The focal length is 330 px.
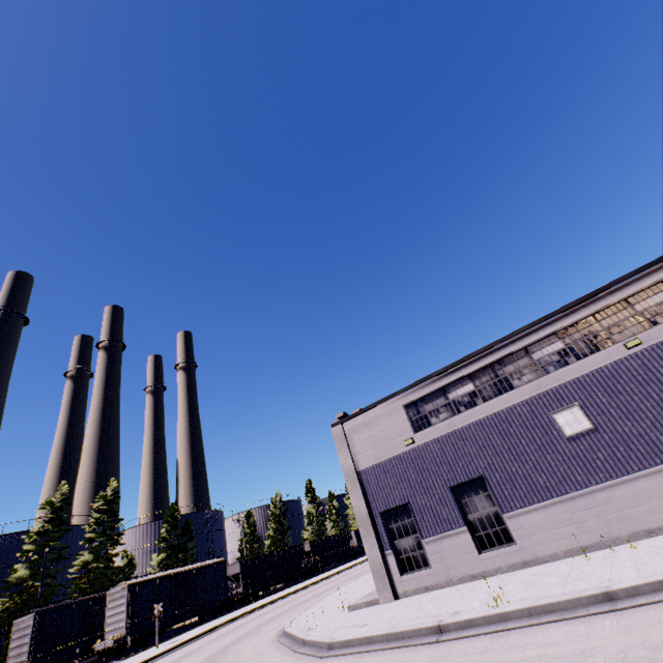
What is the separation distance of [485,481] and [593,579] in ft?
16.4

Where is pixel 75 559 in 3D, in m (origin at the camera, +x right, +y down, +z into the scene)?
(-29.75, 26.51, 38.47)

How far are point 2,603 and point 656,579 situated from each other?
51600 mm

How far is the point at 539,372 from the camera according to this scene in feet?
45.0

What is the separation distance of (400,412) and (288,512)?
65277 millimetres

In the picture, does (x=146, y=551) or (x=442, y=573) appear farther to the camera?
(x=146, y=551)

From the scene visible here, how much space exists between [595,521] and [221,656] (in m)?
17.8

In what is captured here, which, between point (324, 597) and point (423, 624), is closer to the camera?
point (423, 624)

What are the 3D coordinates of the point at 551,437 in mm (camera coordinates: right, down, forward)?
(8420, 4061, 12680)

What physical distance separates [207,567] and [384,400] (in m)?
32.6

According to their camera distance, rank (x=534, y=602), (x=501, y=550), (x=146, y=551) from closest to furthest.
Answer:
(x=534, y=602)
(x=501, y=550)
(x=146, y=551)

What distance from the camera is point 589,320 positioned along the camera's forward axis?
1332 cm

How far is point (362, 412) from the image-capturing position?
17375 millimetres

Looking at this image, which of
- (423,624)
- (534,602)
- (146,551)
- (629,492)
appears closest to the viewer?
(534,602)

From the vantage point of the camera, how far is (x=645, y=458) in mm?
11102

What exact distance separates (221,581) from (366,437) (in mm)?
31705

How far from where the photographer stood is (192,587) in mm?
35781

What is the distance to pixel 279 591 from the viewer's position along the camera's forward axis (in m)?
41.1

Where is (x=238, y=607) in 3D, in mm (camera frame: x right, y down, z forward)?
(-9807, 29200, 35062)

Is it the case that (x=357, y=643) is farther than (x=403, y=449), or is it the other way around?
(x=403, y=449)

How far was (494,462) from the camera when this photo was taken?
13453mm

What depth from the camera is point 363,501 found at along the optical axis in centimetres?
1573

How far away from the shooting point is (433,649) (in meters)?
8.34
